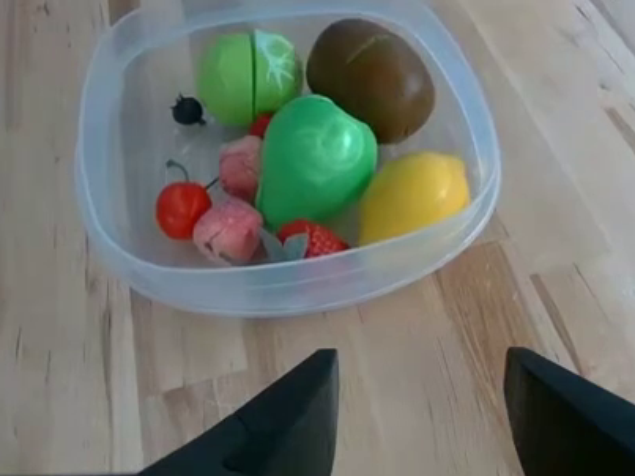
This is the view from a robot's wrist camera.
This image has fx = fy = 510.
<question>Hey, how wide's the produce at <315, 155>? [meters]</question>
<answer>Probably around 0.048 meters.</answer>
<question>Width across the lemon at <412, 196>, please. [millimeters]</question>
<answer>Maybe 33 millimeters.</answer>
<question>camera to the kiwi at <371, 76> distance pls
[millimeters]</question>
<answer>Maybe 229 millimeters.</answer>
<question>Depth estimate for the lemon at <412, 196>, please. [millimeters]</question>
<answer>Estimated at 214 millimeters.</answer>
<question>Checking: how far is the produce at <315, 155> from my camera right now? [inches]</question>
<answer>Somewhere near 8.3 inches.</answer>
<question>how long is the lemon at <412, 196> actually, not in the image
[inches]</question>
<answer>Looks like 1.9 inches.</answer>
